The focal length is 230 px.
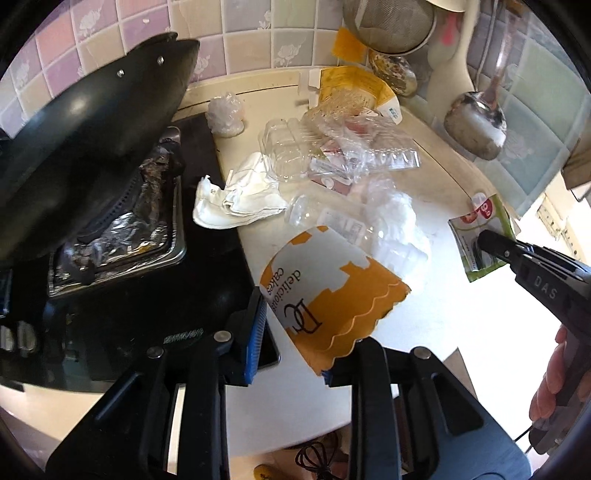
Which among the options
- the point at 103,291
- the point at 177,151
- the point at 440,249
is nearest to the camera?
the point at 103,291

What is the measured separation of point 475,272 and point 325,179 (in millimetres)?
228

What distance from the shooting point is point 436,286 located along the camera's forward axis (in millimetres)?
207

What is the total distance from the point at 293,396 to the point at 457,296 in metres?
0.202

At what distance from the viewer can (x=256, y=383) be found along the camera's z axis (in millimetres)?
158

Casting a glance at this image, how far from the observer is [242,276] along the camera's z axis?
207 mm

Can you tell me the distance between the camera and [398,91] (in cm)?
33.5

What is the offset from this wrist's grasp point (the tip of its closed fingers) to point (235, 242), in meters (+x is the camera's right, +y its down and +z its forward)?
(-0.056, -0.027, 0.096)

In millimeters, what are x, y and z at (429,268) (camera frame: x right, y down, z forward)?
(156, 38, 219)

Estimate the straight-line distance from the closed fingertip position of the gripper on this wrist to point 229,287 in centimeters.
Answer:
9.0

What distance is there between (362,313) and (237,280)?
0.154 m

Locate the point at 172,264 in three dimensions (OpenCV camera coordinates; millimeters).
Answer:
(-120, 31, 209)

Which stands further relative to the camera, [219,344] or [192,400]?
[219,344]

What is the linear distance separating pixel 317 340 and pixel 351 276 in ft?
0.087

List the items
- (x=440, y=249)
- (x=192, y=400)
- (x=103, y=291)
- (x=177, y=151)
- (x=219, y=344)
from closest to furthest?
(x=192, y=400) → (x=219, y=344) → (x=103, y=291) → (x=440, y=249) → (x=177, y=151)

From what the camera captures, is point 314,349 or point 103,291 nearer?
point 314,349

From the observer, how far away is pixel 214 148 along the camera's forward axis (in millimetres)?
315

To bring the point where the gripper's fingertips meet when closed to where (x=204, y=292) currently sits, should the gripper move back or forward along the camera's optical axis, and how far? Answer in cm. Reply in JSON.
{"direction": "forward", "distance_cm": 6.5}

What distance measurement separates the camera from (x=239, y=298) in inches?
7.67

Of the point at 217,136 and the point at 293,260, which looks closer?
the point at 293,260

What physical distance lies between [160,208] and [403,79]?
0.438 meters

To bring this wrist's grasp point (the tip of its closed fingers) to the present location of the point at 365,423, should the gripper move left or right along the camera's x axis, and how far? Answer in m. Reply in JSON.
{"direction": "right", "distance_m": 0.019}

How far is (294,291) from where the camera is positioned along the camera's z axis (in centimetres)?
8.8

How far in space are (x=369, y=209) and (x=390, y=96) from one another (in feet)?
0.761

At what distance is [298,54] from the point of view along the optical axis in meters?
0.433

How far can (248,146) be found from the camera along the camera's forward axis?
32.7 cm

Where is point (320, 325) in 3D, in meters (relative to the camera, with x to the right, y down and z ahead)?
(0.011, 0.032, 0.076)
